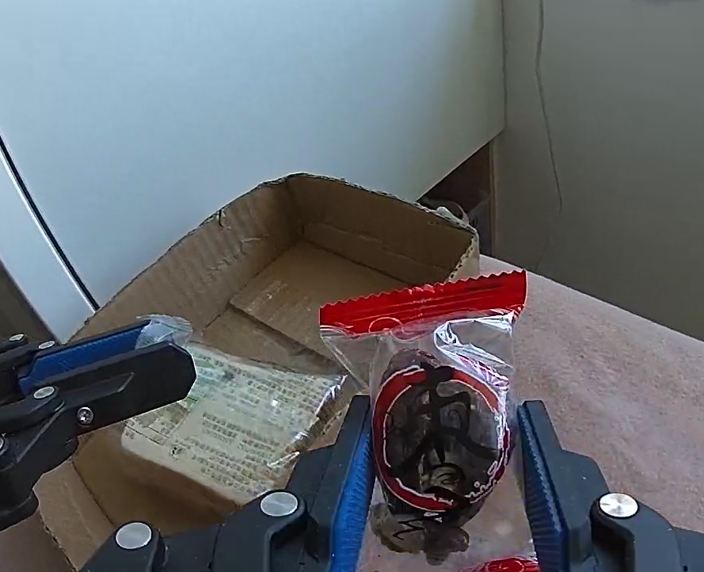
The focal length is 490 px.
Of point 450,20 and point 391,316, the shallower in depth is point 391,316.
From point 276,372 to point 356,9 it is 36.1 centimetres.
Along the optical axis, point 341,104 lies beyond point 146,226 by 10.6 centimetres.
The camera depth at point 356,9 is 42.3 centimetres.
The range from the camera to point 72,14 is 24.7 centimetres.
